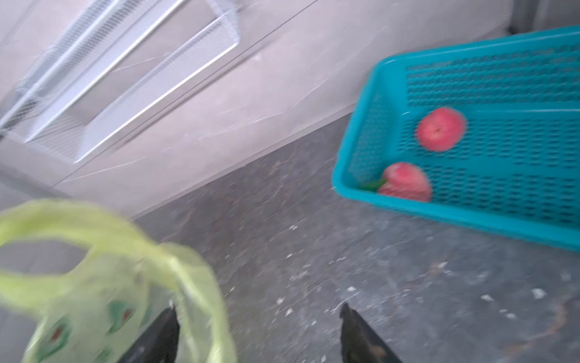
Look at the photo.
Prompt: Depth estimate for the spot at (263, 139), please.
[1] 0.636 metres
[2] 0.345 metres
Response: 1

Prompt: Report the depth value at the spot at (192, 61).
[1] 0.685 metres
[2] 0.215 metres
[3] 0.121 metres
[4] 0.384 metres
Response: 4

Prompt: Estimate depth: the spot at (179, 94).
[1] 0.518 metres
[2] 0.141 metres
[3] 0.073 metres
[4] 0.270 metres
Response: 1

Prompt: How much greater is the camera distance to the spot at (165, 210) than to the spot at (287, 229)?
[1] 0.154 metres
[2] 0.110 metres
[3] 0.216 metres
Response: 3

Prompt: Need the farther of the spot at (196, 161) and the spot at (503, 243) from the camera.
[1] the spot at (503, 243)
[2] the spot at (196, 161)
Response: 2

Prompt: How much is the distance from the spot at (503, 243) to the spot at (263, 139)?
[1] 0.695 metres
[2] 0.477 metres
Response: 2

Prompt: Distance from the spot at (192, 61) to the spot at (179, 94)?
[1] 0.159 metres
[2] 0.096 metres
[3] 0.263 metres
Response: 1

